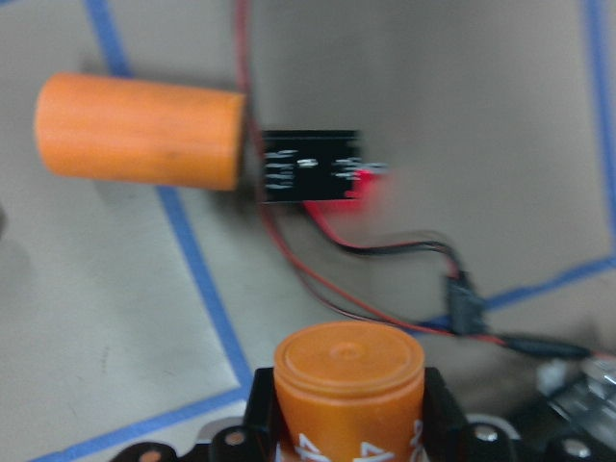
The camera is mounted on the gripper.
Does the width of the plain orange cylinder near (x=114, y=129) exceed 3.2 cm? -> yes
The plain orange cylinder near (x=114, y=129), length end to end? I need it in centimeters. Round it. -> Lengthwise, the plain orange cylinder near (x=114, y=129) comes in at around 8 cm.
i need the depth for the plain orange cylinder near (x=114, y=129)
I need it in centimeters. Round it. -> From the viewpoint of this photo, the plain orange cylinder near (x=114, y=129) is 18 cm away.
